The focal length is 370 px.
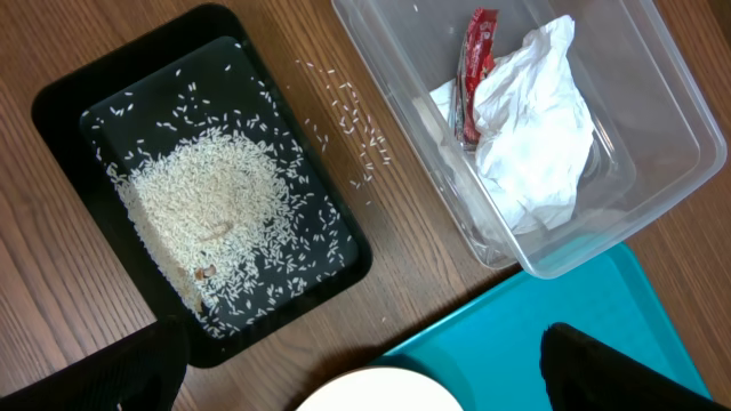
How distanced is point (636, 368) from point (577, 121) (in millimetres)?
319

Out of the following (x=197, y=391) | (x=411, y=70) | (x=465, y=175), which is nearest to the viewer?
(x=411, y=70)

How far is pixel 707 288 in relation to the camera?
0.40 m

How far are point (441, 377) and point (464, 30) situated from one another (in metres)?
0.34

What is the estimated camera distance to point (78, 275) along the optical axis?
0.33 m

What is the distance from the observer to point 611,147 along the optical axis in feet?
1.24

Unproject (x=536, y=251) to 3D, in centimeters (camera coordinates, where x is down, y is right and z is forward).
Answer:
(3.7, 14.1, 30.9)

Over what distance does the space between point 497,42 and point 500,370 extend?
32.9cm

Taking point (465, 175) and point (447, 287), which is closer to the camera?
point (465, 175)

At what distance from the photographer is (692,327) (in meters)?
0.40

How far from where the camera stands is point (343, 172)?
0.36 metres

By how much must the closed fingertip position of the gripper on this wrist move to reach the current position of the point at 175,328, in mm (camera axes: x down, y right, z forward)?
(-4, -46, -6)

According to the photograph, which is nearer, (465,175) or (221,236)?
(465,175)

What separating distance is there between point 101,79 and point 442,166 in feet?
1.05

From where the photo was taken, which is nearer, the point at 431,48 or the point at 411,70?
the point at 411,70

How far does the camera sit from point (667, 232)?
393 millimetres

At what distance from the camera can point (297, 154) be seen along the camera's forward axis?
1.157ft

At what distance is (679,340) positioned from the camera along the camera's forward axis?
38.0 cm

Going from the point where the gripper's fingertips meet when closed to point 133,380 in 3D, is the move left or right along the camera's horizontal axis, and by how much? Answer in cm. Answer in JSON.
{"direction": "left", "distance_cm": 4.6}

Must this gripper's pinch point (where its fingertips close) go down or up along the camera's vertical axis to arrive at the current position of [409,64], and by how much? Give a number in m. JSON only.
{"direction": "up", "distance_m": 0.148}

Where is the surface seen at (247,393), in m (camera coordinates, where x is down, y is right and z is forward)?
(0.176, -0.114, 0.350)

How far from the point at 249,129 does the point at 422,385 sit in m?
0.29

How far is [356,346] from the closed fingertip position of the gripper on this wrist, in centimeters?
28.4

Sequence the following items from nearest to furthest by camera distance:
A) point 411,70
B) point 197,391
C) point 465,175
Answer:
point 411,70 < point 465,175 < point 197,391

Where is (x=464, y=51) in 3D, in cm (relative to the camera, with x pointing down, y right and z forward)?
(-14.6, 9.1, 34.7)

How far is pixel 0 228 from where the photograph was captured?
1.069 ft

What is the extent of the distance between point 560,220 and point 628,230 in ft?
0.24
